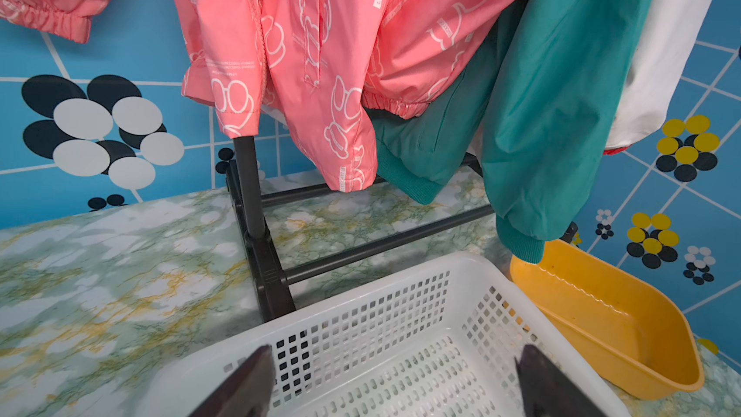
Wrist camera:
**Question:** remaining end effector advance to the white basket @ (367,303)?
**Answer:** 16.3 cm.

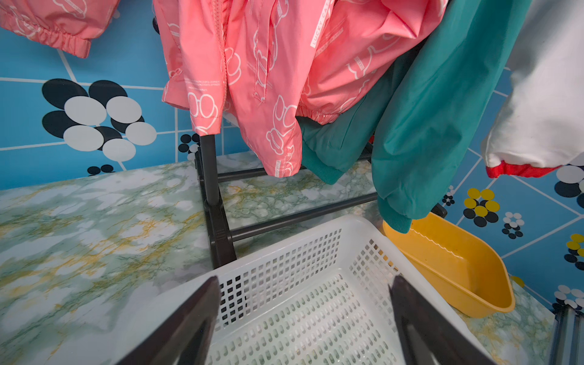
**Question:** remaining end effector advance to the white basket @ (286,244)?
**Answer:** 16.7 cm.

